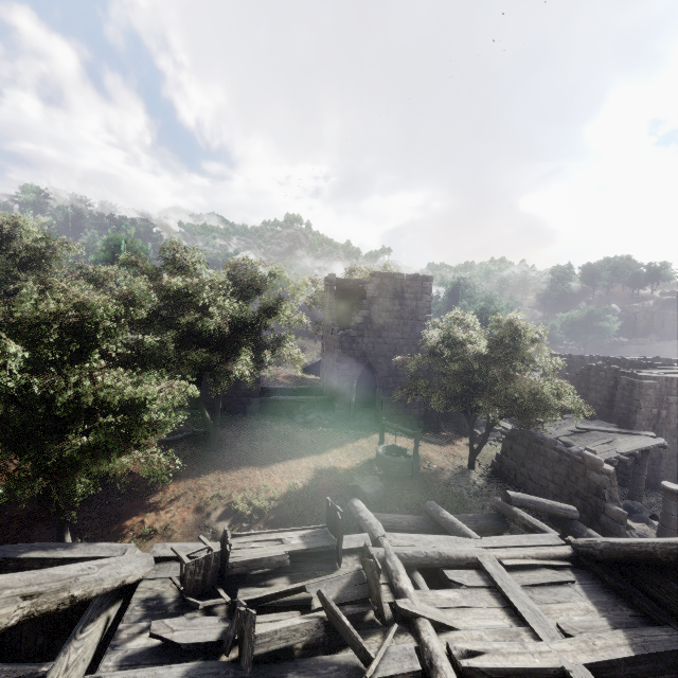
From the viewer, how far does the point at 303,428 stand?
18.5 metres

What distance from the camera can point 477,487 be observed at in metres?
14.5

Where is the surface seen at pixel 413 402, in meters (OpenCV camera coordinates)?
(4.92, 4.15, 22.31)

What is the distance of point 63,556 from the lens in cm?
604

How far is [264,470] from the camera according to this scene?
1334 cm

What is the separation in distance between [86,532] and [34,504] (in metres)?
2.75

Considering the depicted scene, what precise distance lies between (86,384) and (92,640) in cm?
476

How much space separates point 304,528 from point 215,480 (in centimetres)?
673

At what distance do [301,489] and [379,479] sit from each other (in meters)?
4.13

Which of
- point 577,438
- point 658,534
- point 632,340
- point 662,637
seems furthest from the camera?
point 632,340

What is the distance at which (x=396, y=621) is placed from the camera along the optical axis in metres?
7.47

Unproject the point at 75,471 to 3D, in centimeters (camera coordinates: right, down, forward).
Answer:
(-539, 272, 694)

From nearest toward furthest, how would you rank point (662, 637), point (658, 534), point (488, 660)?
point (488, 660) → point (662, 637) → point (658, 534)

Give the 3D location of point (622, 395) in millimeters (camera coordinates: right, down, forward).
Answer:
(16510, 3302, 19750)

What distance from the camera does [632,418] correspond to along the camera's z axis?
62.7 ft

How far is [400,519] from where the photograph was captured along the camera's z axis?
961 centimetres

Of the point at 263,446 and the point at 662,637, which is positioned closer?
the point at 662,637

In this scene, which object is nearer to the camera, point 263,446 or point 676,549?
point 676,549

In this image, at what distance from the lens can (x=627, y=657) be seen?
516cm

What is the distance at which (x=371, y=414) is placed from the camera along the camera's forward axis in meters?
24.2

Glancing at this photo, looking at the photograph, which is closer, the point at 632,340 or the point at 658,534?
the point at 658,534

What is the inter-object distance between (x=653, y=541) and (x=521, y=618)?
2796mm

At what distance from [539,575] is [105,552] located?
333 inches
